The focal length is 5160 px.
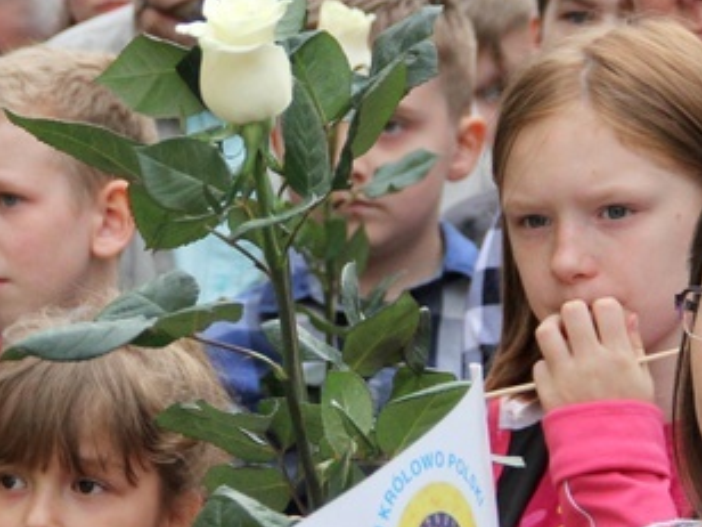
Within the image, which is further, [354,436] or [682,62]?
[682,62]

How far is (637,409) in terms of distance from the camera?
6.38 m

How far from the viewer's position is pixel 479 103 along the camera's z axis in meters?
11.4

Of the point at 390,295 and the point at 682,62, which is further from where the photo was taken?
the point at 390,295

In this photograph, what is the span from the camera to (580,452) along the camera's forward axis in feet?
20.8

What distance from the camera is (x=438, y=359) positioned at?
8.89 m

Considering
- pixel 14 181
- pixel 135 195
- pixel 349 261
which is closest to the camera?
pixel 135 195

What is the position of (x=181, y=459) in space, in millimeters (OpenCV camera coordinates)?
(-229, 264, 6946)

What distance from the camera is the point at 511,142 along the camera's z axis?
7232mm

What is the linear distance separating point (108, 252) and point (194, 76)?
3.71 metres

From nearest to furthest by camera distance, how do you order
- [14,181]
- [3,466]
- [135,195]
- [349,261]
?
1. [135,195]
2. [349,261]
3. [3,466]
4. [14,181]

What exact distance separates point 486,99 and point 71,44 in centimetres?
123

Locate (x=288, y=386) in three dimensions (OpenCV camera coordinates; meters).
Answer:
(-0.06, 0.12, 5.16)

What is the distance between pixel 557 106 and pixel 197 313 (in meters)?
2.31

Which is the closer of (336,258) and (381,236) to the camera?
(336,258)

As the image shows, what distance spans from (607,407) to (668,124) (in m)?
0.80

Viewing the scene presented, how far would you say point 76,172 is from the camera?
8.63m

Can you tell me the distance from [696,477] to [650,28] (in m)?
1.64

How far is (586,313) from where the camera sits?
6577 millimetres

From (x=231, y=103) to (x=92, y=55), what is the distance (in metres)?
4.43

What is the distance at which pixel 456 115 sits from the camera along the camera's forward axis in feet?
31.5

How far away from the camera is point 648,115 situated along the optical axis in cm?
708

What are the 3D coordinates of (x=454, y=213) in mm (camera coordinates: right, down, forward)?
(211, -102, 10498)
